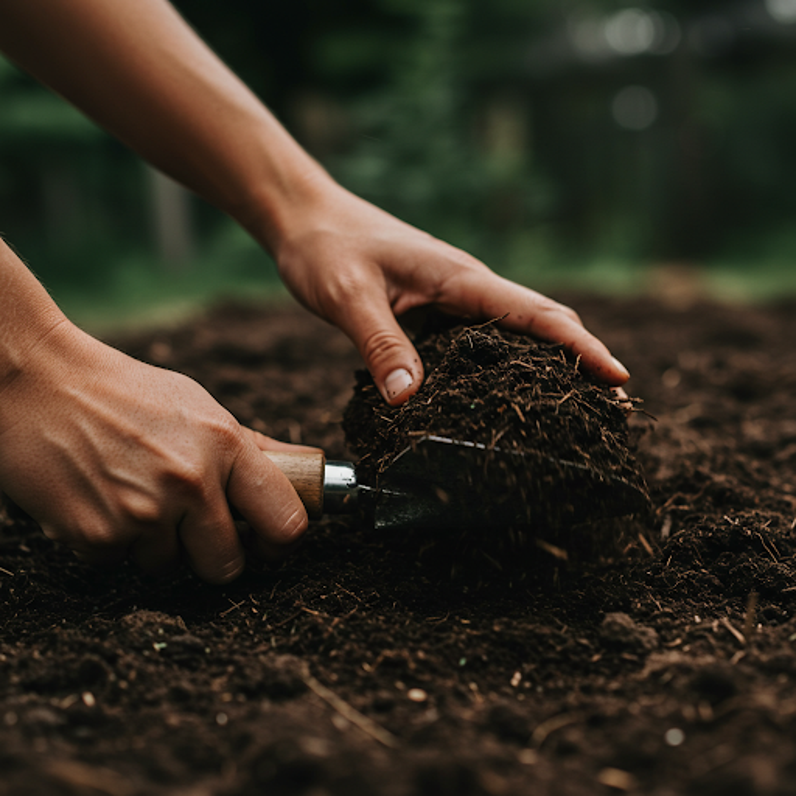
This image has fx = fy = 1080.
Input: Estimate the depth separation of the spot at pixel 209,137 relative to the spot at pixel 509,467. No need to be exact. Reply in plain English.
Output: I'd say 126 mm.
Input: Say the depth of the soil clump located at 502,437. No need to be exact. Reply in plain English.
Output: It's about 526 mm away.
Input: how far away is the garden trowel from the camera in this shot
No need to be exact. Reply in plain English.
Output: It's roughly 531 mm from the lens.
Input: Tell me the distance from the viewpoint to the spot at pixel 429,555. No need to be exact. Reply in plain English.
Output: I'd say 573 mm.
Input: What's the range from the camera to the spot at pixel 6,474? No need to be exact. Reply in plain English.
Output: The depth is 521 mm.
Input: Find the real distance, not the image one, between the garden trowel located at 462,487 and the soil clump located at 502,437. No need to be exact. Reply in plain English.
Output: It comes to 32 mm.
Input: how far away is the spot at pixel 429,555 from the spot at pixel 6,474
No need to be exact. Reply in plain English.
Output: Straight line: 218 mm.
